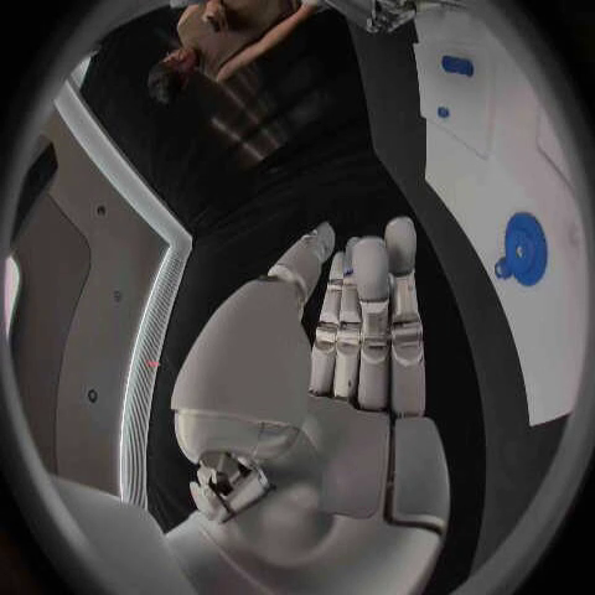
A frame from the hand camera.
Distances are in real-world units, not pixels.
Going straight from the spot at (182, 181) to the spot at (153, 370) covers 53 inches.
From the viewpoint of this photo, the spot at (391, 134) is 15 inches away.
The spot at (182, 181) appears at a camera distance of 44 inches.
